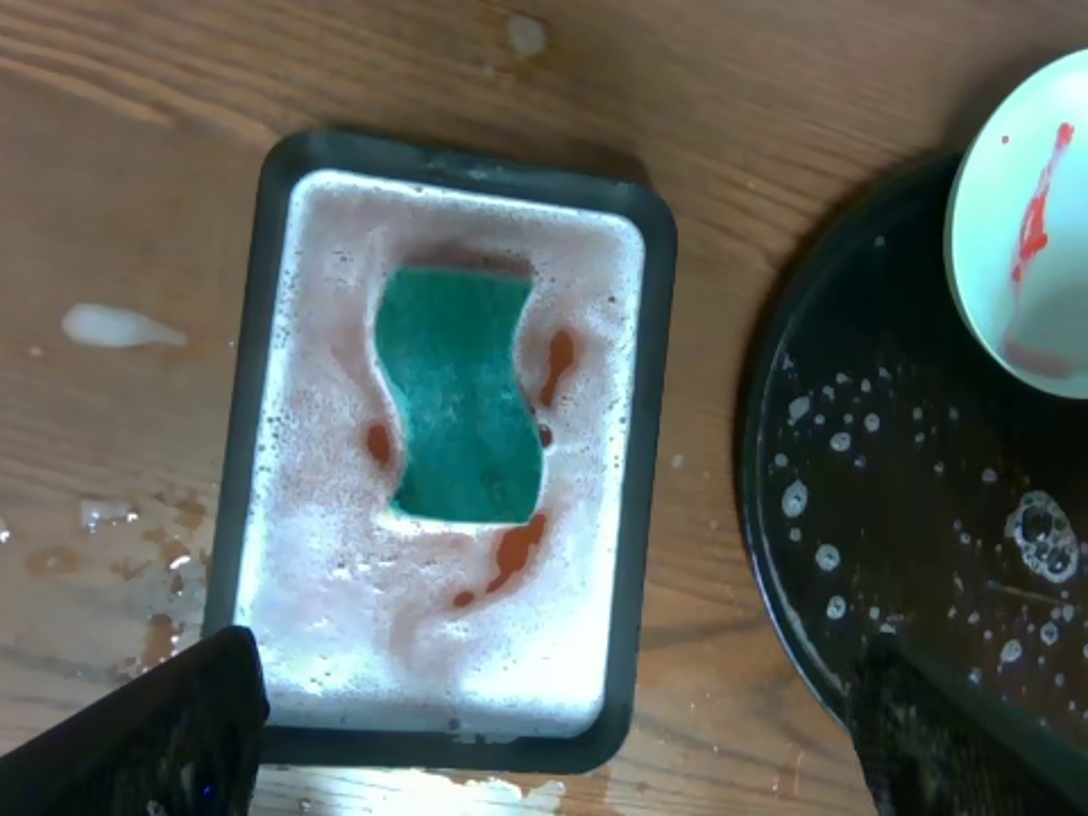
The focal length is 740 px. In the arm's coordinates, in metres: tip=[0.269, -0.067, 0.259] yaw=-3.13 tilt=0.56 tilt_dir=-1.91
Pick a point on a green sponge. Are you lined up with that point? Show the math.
Green sponge: at (449, 309)
Where the gripper would land: (443, 514)
Offset right in the image ≈ 0.001 m
Offset up in the image ≈ 0.097 m
Image right, in the arm's axes = (cos(yaw), sin(yaw)) = (cos(-3.13), sin(-3.13)) = (-1.000, -0.012)
Image up, in the arm's axes = (-sin(yaw), cos(yaw)) = (0.012, -1.000)
Move = offset right × image right + offset up × image up = 0.001 × (-1.000, -0.012) + 0.097 × (0.012, -1.000) = (0.000, -0.097) m
Goal = tip + move = (0.269, -0.067) + (0.000, -0.097) = (0.269, -0.164) m
Length of the move = √(0.000² + (-0.097)²) = 0.097 m
Lined up (within 0.02 m)? 0.097 ≥ 0.02, so no
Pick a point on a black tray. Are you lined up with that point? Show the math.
Black tray: at (862, 316)
Where the gripper would land: (443, 514)
Offset right in the image ≈ 0.223 m
Offset up in the image ≈ 0.104 m
Image right, in the arm's axes = (cos(yaw), sin(yaw)) = (cos(-3.13), sin(-3.13)) = (-1.000, -0.012)
Image up, in the arm's axes = (-sin(yaw), cos(yaw)) = (0.012, -1.000)
Move = offset right × image right + offset up × image up = 0.223 × (-1.000, -0.012) + 0.104 × (0.012, -1.000) = (-0.222, -0.107) m
Goal = tip + move = (0.269, -0.067) + (-0.222, -0.107) = (0.047, -0.174) m
Length of the move = √((-0.222)² + (-0.107)²) = 0.246 m
Lined up (within 0.02 m)? 0.246 ≥ 0.02, so no
